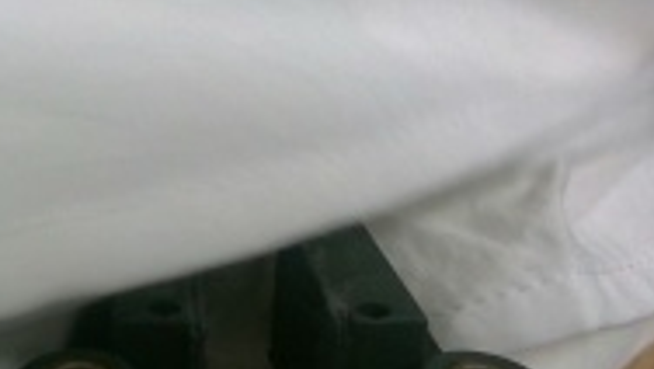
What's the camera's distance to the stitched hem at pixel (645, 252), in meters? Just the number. 0.160
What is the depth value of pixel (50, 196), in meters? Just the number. 0.097
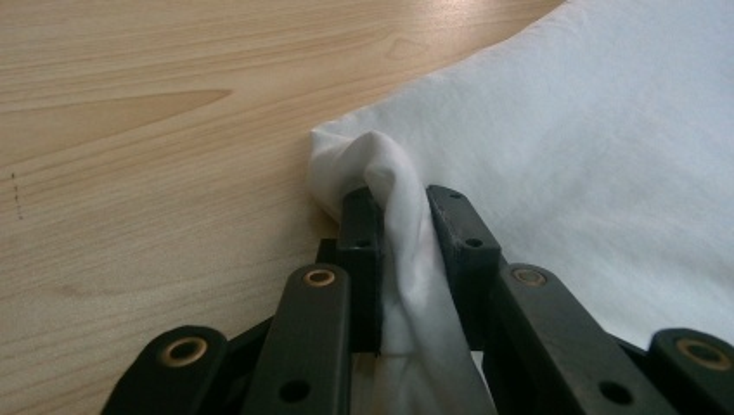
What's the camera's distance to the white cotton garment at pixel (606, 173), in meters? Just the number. 0.125
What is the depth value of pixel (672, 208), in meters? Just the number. 0.121
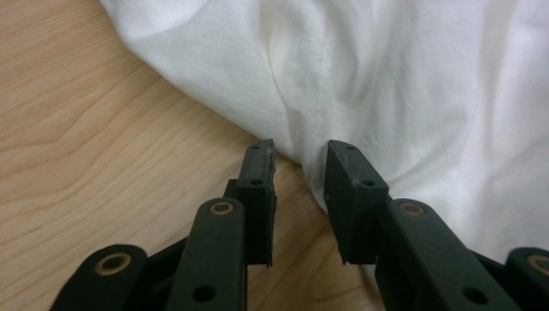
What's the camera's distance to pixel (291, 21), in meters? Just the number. 0.122
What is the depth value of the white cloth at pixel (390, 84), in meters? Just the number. 0.106
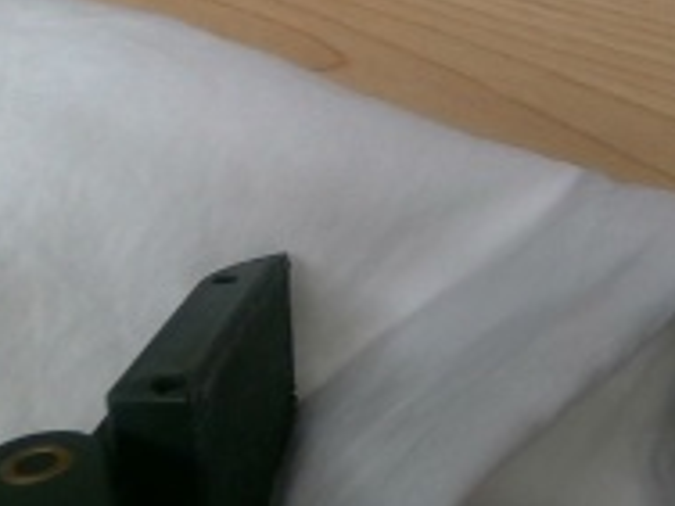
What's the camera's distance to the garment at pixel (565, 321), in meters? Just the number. 0.092
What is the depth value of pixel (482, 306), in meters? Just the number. 0.095
